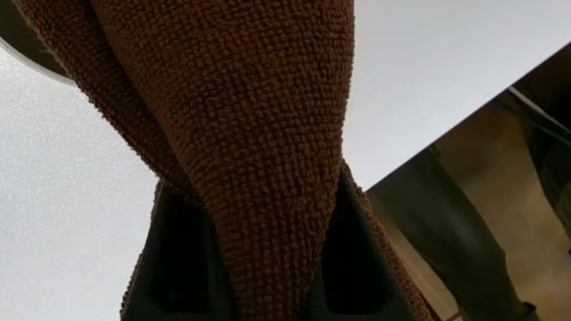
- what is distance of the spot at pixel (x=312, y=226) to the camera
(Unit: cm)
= 8.6
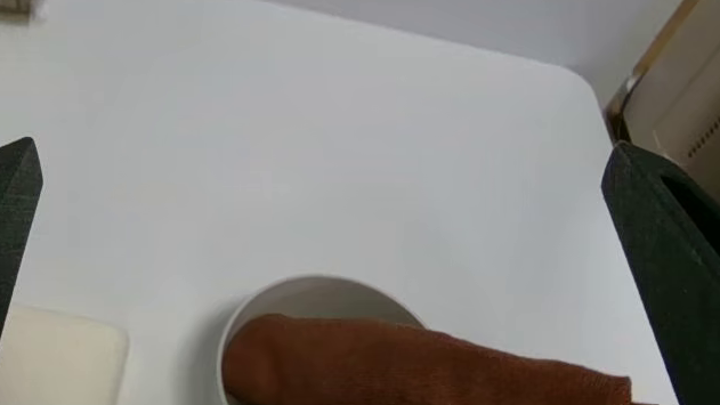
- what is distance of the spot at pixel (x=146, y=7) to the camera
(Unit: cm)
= 59.8
